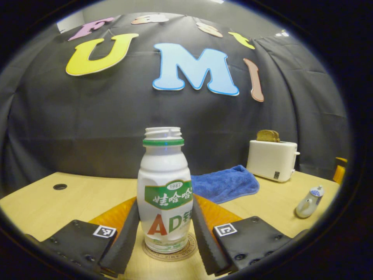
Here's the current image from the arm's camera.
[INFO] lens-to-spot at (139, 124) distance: 15.9 inches
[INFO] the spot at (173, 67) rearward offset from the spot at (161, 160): 12.3 inches
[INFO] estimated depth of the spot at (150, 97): 15.9 inches
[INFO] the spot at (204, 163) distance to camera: 18.8 inches
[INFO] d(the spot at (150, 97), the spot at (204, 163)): 13.5 inches
